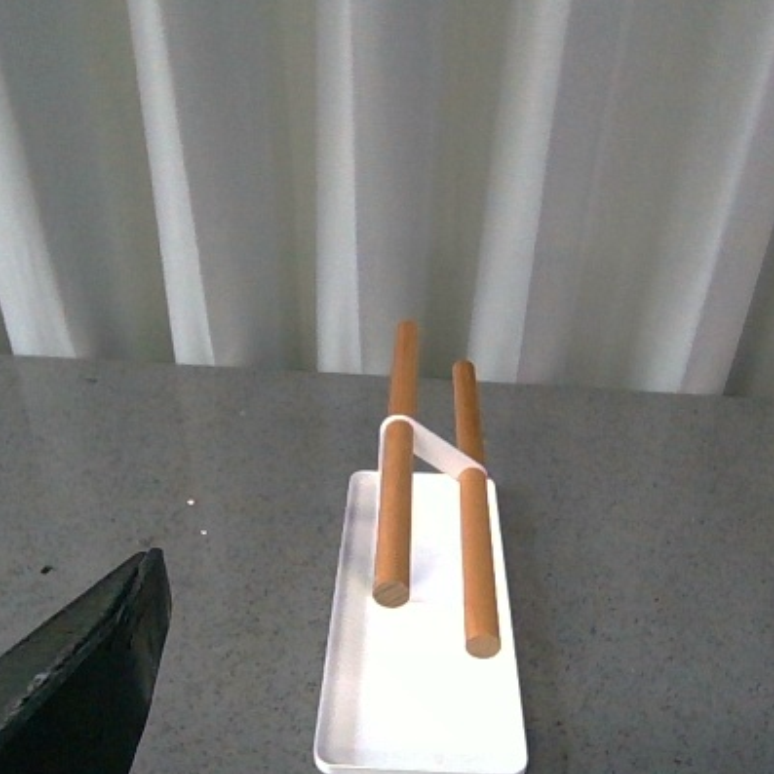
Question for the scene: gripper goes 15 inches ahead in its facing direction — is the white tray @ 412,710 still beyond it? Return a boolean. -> false
